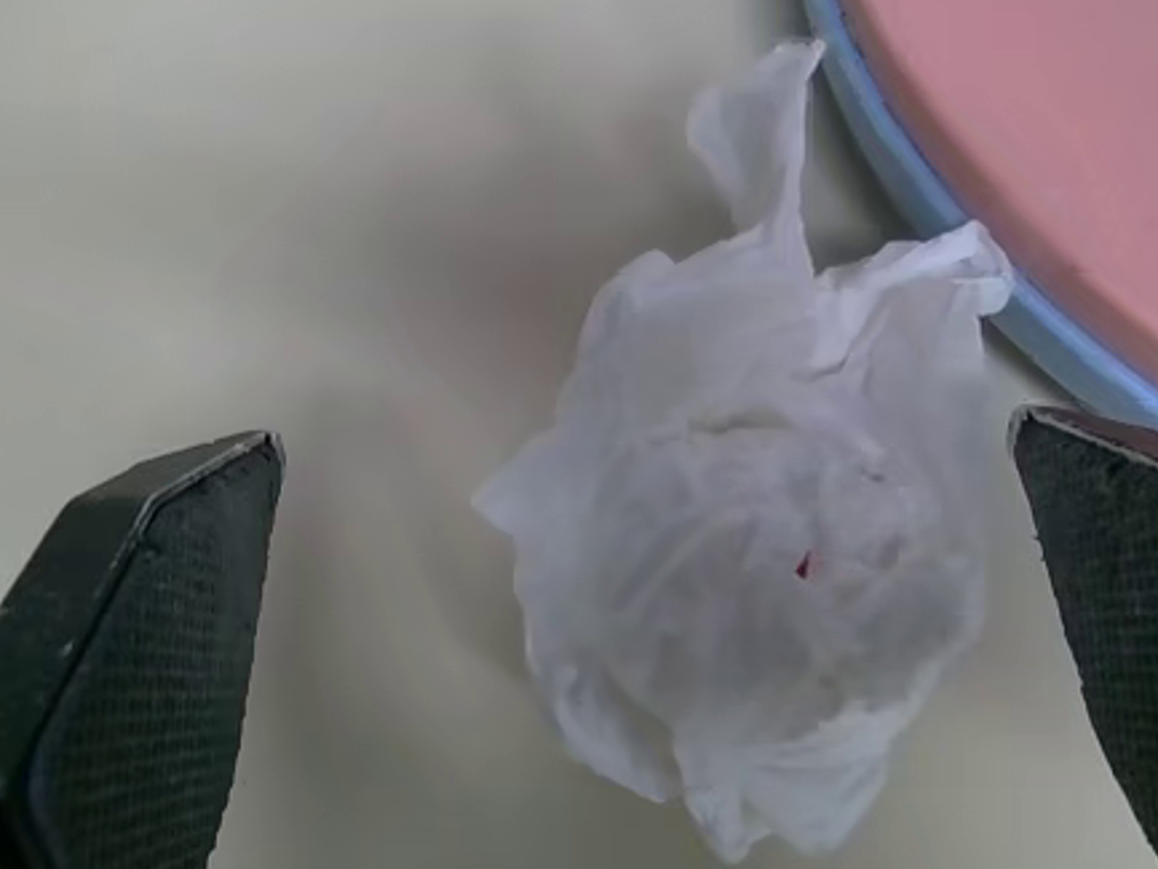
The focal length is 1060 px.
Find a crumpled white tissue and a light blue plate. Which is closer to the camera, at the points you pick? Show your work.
Crumpled white tissue: pixel (747, 560), depth ≈ 9.6 cm
Light blue plate: pixel (878, 108), depth ≈ 14.1 cm
Compare the depths: 9.6 < 14.1
Answer: crumpled white tissue
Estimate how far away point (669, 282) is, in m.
0.104
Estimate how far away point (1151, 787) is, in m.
0.078
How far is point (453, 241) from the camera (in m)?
0.148
